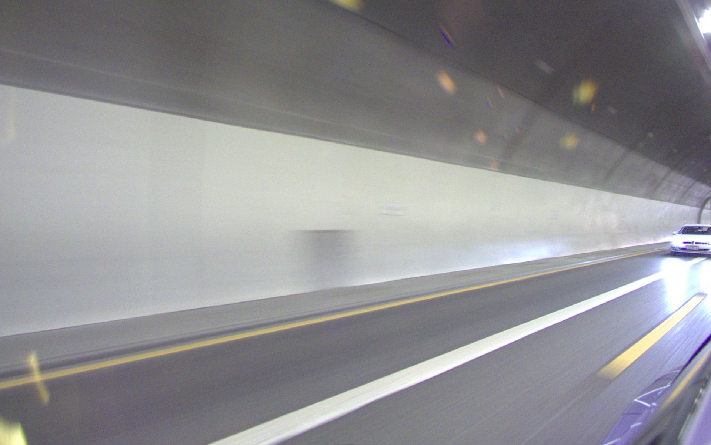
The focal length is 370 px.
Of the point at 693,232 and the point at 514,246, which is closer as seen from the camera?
the point at 514,246

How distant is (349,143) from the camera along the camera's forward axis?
7951 mm

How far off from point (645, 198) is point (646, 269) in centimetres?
1635

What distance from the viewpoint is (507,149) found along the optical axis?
11765mm

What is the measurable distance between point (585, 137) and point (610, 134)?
87.7 inches

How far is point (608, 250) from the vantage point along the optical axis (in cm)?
1776

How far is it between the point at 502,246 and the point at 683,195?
93.8 ft

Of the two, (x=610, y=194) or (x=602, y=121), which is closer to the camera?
(x=602, y=121)

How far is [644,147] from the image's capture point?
18.6 m

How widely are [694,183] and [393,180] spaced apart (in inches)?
1365

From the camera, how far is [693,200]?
33.7 meters

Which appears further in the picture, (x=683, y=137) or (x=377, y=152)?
(x=683, y=137)

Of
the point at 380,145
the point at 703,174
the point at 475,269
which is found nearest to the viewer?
the point at 380,145

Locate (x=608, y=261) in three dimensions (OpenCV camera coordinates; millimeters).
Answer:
(9535, 1524, 13611)

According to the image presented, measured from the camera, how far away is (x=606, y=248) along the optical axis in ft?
61.9

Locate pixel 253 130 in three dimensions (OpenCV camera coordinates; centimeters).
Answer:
(-173, -151, 657)

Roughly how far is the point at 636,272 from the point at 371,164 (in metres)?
8.78

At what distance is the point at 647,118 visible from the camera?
52.0 feet

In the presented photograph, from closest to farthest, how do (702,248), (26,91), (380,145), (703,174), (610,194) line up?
(26,91) → (380,145) → (702,248) → (610,194) → (703,174)

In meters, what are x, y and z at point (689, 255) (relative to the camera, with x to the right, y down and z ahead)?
(14.76, 1.57, 16.02)

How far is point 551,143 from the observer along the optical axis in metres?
13.2

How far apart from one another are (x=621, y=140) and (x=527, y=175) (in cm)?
691

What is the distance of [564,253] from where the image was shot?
15.5 m
